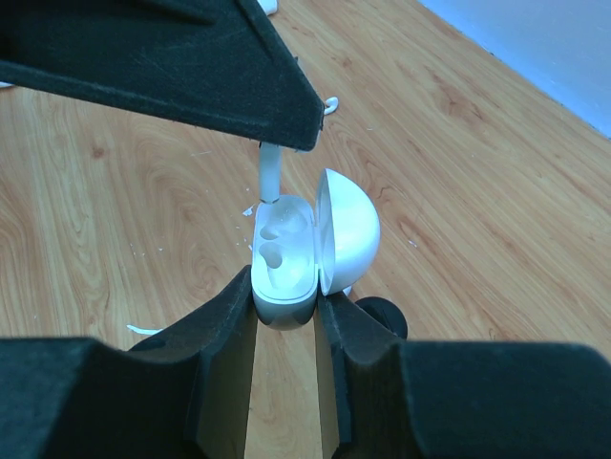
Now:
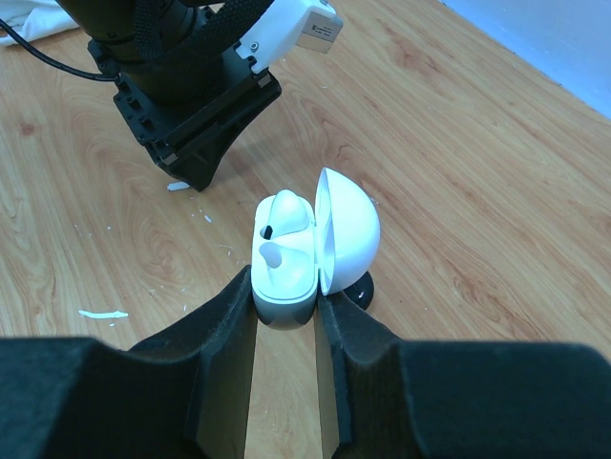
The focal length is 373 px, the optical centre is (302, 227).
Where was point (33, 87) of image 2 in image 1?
[107, 115]
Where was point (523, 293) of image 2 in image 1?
hidden
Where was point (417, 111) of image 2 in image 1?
[460, 158]
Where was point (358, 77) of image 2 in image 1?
[403, 122]
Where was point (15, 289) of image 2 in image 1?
[74, 299]
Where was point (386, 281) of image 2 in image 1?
[420, 326]
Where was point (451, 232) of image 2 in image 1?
[488, 282]
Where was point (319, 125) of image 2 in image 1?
[363, 166]
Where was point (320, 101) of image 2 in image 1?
[365, 143]
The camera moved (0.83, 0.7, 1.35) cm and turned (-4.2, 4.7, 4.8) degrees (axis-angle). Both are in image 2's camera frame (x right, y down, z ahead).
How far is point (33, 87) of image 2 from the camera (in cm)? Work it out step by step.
In image 1: (107, 115)
Lens distortion: small
Without the rotation = (107, 115) rotated by (4.2, -4.7, -4.8) degrees = (50, 98)
Disparity in x = 50 - 33 = 17 px
Pixels from centre = 50 - 302 = -252 px
Depth = (focal length · move right - pixels from centre · move ahead) / disparity = (373 · 0.83 - (-252) · 1.35) / 17 = (309.59 - (-340.2)) / 17 = 649.79 / 17 = 38.2 cm
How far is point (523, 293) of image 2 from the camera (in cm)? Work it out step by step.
In image 1: hidden, so can't triangulate
Depth ≈ 31.4 cm
